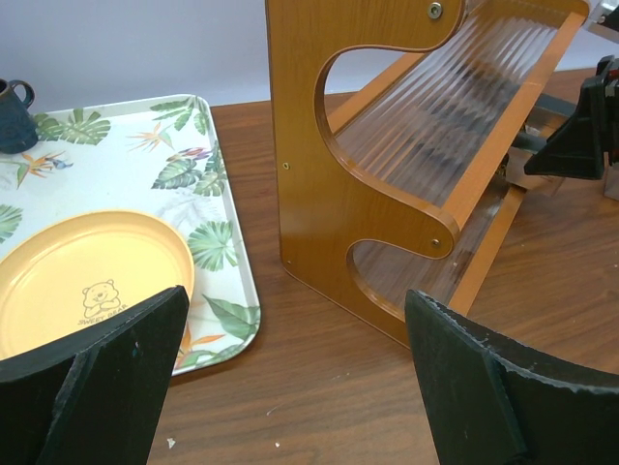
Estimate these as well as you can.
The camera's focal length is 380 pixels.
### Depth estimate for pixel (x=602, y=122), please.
353 mm

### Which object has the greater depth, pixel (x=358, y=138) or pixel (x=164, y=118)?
pixel (x=164, y=118)

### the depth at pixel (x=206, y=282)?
398 mm

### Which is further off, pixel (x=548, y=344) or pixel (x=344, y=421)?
pixel (x=548, y=344)

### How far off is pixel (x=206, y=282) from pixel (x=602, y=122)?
419 mm

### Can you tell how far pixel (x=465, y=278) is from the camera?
391 mm

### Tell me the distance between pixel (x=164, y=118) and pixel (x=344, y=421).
497 mm

